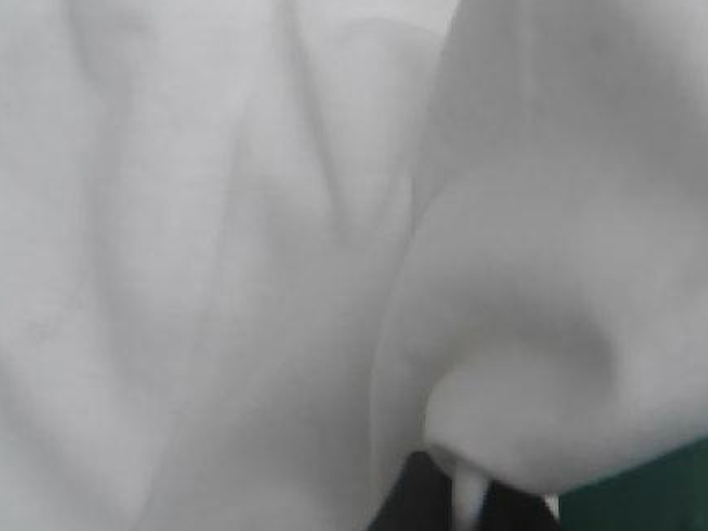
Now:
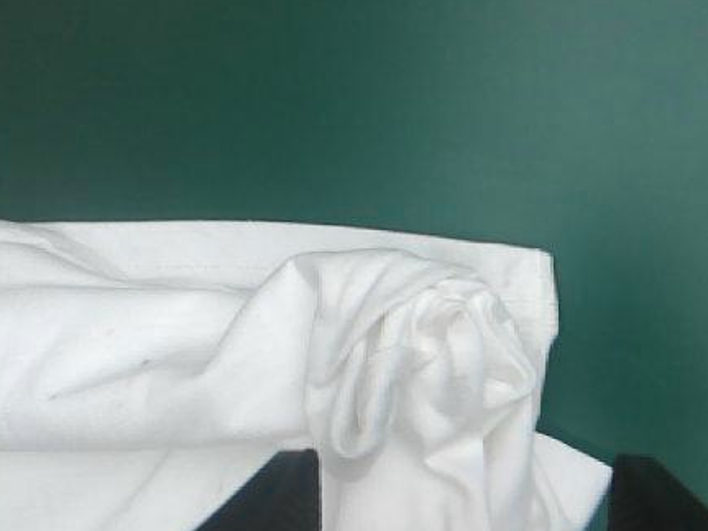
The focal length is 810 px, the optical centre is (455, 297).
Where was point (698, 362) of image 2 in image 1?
out of view
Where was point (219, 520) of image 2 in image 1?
on the gripper
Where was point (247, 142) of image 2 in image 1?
out of view
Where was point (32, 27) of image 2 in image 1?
out of view
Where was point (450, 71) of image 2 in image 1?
out of view
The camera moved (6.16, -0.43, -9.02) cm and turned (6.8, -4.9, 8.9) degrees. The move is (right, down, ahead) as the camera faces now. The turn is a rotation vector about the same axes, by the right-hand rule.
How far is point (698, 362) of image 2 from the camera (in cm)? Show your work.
Same point in image 1: out of view, so can't triangulate
Depth ≈ 23.2 cm
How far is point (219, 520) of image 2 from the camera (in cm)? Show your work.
Same point in image 1: it moves with the camera, so can't triangulate
Depth ≈ 9.5 cm
